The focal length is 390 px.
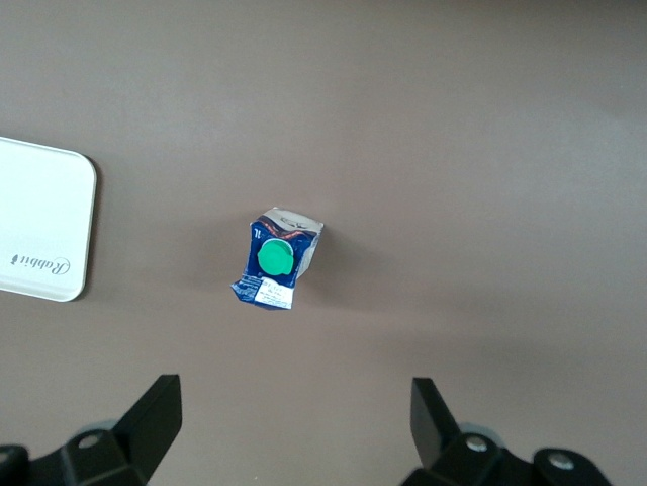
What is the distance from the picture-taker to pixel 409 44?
1.701 feet

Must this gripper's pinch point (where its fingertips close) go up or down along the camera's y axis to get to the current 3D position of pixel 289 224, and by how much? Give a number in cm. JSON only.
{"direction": "up", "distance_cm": 8.4}

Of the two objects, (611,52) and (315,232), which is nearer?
(315,232)

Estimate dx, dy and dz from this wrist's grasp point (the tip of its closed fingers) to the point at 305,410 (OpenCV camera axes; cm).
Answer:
(-2.0, 19.5, 43.5)

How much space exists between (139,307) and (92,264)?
92 mm

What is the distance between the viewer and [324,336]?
22.88 inches

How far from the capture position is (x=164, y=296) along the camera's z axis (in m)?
0.580

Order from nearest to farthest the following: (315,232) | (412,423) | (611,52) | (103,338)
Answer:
(412,423) → (315,232) → (611,52) → (103,338)

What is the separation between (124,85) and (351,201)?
353 millimetres

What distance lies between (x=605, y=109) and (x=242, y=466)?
744 millimetres

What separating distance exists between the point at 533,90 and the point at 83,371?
774 mm

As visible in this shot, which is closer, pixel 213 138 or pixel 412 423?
pixel 412 423

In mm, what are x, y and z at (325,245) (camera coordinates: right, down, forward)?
(-1, 1, 561)

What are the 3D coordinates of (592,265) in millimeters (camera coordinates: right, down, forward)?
(381, 30, 553)

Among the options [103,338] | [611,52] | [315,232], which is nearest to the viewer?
[315,232]

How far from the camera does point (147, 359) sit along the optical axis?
0.595 metres

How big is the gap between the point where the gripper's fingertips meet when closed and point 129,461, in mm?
69

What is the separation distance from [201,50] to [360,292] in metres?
0.401

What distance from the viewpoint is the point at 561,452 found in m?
0.098

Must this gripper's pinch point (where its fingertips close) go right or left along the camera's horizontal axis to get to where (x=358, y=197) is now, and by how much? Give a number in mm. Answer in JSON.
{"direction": "right", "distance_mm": 56}

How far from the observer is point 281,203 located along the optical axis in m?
0.555

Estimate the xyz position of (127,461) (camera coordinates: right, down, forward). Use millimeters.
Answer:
(-56, 62, 110)

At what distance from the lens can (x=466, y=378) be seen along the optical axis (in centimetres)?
58.3

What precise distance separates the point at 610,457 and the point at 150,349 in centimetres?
72.1

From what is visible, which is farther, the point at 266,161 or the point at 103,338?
the point at 103,338

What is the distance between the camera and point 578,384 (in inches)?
22.79

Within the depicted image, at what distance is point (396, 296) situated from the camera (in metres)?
0.569
